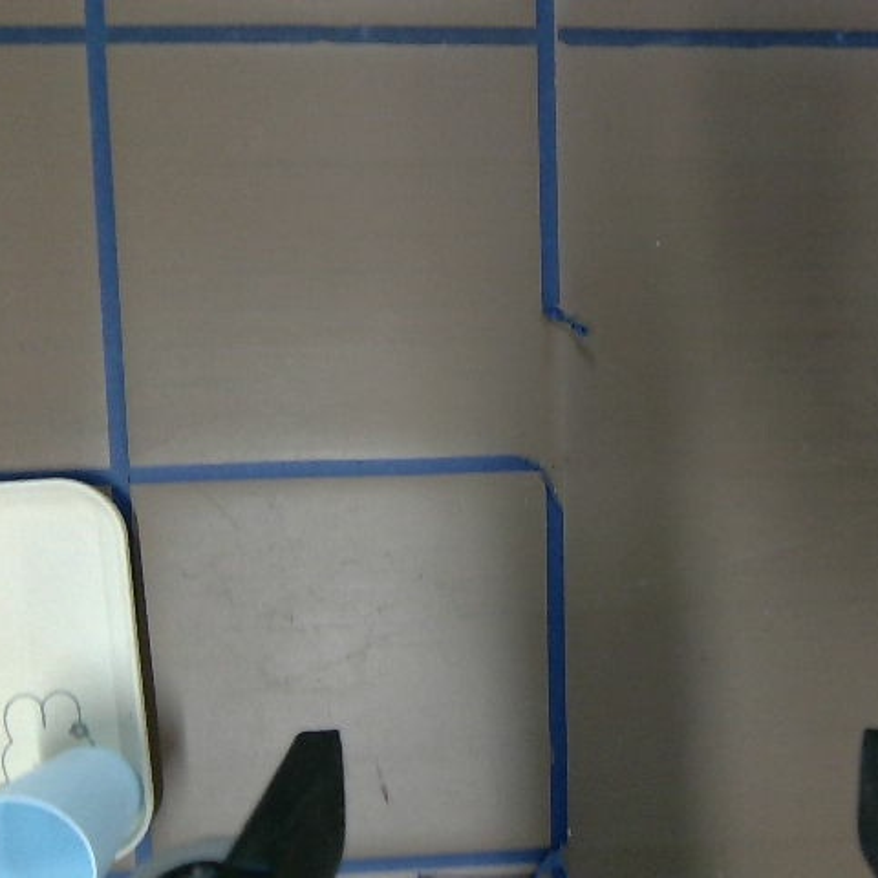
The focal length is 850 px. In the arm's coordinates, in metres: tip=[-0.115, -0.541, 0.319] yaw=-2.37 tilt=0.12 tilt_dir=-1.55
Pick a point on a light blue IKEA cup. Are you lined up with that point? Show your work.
Light blue IKEA cup: pixel (33, 833)
Where the gripper would land: (524, 529)
Error right in the image ≈ -0.271 m
Error up in the image ≈ -0.158 m
Image right, in the arm's axes = (cos(yaw), sin(yaw)) = (cos(-2.37), sin(-2.37)) = (-0.717, -0.697)
Image up, in the arm's axes = (-sin(yaw), cos(yaw)) = (0.697, -0.717)
Move = error right * image right + error up * image up = -0.271 * (-0.717, -0.697) + (-0.158) * (0.697, -0.717) = (0.084, 0.302) m
New position = tip + move = (-0.115, -0.541) + (0.084, 0.302) = (-0.031, -0.239) m
Length of the move = sqrt(0.084^2 + 0.302^2) = 0.313 m
Lined up (within 0.02 m)? 0.313 >= 0.02, so no
